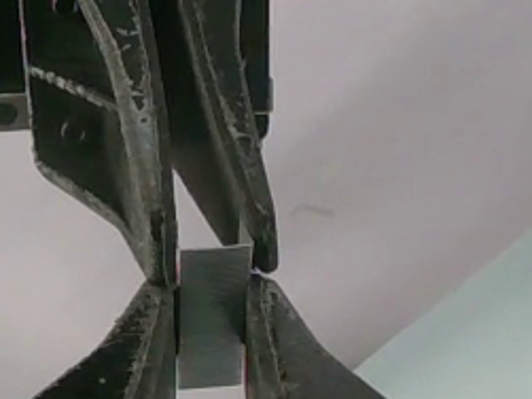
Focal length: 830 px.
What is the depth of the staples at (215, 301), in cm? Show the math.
True span ≈ 2.6 cm
Edges: (215, 249), (215, 387)
Span in the image = 387 − 249 = 138 px
Depth = focal length × true span ÷ span in the image = 830 × 2.6 ÷ 138 = 15.6 cm
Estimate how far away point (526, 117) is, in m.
0.696
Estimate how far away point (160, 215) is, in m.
0.150
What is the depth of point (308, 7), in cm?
66.3
